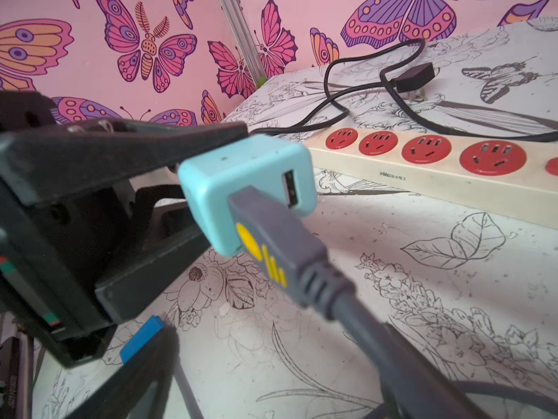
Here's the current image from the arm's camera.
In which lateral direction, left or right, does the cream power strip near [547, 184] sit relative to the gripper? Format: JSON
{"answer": "right"}
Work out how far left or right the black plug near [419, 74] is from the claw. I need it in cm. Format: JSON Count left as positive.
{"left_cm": -17.1}
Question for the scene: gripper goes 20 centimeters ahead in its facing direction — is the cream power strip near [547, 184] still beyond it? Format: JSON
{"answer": false}
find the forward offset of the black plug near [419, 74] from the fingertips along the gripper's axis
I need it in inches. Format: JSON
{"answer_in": 10.1}
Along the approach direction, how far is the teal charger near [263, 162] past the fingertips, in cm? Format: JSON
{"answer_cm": 0.7}
